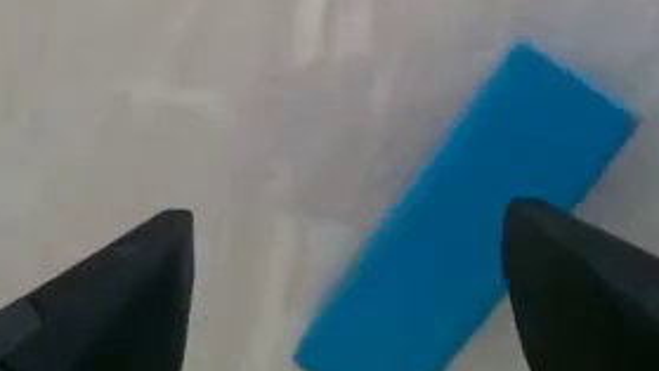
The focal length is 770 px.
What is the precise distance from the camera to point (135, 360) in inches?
3.00

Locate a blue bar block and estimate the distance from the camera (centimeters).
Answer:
[464,237], 14.4 centimeters

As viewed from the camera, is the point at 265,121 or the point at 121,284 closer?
the point at 121,284

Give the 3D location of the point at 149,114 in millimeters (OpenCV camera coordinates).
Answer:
(-40, -16, 165)

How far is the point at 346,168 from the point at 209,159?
3.0 centimetres

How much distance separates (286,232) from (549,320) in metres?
0.08

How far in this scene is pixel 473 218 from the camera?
0.14 meters

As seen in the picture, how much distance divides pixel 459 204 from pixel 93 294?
0.280 ft

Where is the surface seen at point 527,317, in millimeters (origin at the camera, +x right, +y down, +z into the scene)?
(24, 16, 101)

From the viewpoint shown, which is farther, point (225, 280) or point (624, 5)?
point (225, 280)

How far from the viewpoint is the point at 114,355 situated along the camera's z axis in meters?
0.07

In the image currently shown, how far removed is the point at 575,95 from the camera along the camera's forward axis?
0.14 metres

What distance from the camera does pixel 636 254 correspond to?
3.55 inches

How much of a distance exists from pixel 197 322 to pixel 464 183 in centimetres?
6.9

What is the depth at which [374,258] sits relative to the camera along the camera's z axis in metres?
0.15

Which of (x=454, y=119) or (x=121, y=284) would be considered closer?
(x=121, y=284)

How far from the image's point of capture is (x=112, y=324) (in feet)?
0.22

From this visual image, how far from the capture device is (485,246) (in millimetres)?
144
